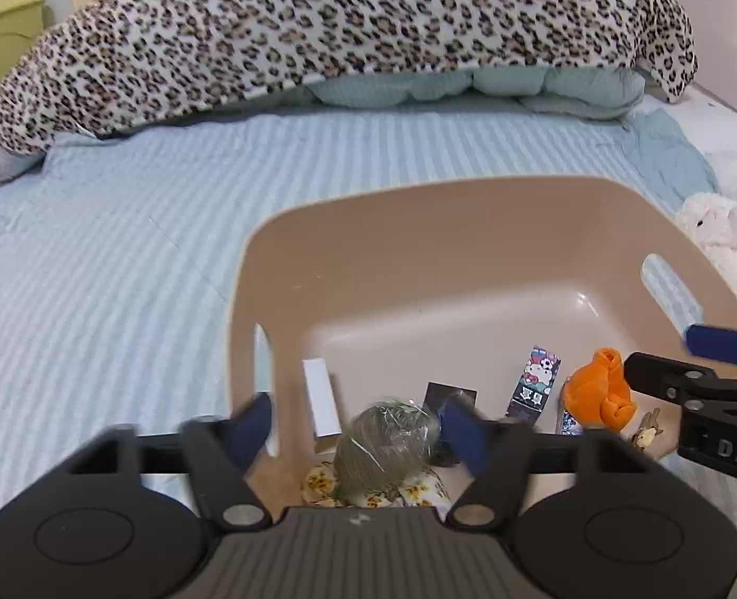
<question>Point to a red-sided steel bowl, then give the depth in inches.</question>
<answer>No red-sided steel bowl visible.</answer>
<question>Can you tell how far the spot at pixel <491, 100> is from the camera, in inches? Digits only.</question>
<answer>26.5</answer>
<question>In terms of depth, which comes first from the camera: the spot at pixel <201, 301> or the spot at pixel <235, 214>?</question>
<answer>spot at pixel <201, 301></answer>
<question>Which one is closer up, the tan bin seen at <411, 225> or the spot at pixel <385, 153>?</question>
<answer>tan bin seen at <411, 225></answer>
